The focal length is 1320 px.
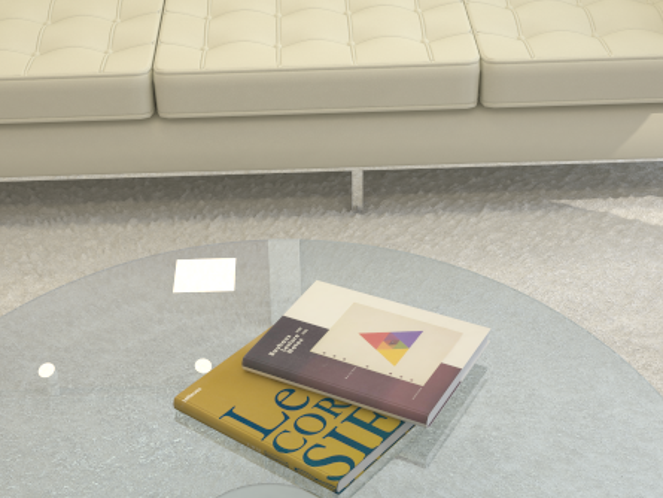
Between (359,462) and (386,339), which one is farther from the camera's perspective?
(386,339)

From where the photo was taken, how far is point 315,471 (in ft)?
6.31

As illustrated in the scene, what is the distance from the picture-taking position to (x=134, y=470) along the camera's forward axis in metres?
1.96

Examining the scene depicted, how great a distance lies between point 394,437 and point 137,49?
5.07 feet

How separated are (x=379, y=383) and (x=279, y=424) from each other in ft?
0.55

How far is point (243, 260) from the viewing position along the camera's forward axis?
2.46 m

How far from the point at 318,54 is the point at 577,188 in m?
0.80

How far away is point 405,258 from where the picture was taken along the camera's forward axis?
2455 millimetres

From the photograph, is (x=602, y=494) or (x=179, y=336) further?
(x=179, y=336)

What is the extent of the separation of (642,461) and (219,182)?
178cm

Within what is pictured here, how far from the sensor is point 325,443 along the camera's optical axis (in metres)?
1.97

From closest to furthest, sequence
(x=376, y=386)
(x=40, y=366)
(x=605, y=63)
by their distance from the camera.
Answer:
1. (x=376, y=386)
2. (x=40, y=366)
3. (x=605, y=63)

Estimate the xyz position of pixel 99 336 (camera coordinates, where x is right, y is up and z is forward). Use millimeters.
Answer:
(-401, -150, 2257)

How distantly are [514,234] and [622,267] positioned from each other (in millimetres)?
279

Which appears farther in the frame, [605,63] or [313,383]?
[605,63]

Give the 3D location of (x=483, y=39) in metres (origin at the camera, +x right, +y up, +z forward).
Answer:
(0.37, 0.51, 3.23)

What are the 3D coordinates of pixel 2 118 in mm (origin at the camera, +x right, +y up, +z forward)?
(-794, 314, 3144)

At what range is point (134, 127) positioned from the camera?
3195 millimetres

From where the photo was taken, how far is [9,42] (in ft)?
10.7

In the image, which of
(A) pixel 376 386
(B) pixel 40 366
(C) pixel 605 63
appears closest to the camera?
(A) pixel 376 386

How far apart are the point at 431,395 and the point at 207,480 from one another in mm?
364

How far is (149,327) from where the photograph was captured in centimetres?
228

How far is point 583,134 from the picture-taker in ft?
10.6
